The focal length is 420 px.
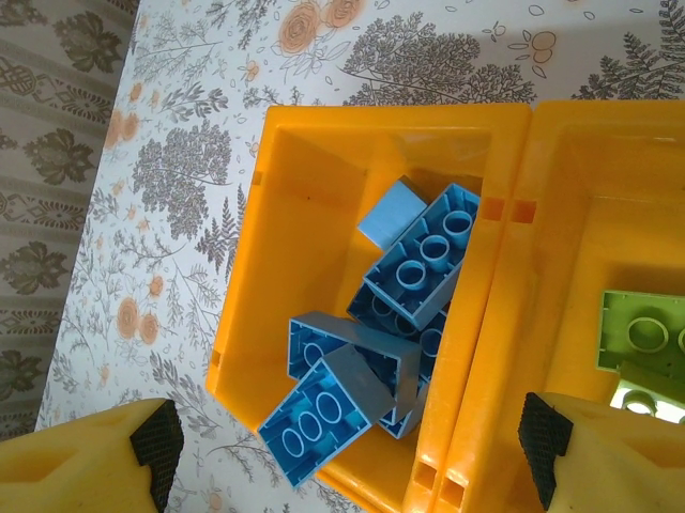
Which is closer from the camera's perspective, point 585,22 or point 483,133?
point 483,133

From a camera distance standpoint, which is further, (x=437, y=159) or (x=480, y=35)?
(x=480, y=35)

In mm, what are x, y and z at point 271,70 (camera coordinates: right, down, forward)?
(-57, -144, 320)

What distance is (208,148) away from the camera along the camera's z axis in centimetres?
35.7

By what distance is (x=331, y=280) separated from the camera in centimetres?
24.4

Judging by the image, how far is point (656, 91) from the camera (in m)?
0.175

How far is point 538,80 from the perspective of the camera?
0.667 ft

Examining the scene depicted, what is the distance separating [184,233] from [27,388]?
38.1 cm

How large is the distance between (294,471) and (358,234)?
0.429ft

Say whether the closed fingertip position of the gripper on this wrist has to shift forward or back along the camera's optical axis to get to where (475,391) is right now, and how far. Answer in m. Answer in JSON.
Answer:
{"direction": "forward", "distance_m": 0.034}

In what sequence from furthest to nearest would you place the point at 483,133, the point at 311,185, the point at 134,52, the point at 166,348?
the point at 134,52 > the point at 166,348 > the point at 311,185 > the point at 483,133

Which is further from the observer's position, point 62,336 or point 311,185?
point 62,336

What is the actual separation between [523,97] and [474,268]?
121mm

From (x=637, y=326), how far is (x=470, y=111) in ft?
0.342

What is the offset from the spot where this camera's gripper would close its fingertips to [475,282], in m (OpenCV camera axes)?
(0.040, -0.027, 0.039)

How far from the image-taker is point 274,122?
192 millimetres

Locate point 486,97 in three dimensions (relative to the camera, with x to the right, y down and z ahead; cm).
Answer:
(7.4, -8.3, 21.8)

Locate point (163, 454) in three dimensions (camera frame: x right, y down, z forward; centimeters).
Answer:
(-3.8, 4.1, 8.6)

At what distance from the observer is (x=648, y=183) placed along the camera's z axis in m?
0.146

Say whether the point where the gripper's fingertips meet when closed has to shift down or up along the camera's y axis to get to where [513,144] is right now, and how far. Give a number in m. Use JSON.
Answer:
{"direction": "up", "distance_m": 0.070}

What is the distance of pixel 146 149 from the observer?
1.373 feet

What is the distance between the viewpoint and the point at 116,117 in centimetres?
46.7

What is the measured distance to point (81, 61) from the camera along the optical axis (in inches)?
19.51

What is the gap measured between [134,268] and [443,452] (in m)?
0.366

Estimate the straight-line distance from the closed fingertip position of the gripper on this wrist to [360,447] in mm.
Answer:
130

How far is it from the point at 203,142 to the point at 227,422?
0.759 feet

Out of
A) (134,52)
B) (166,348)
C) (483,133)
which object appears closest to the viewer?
(483,133)
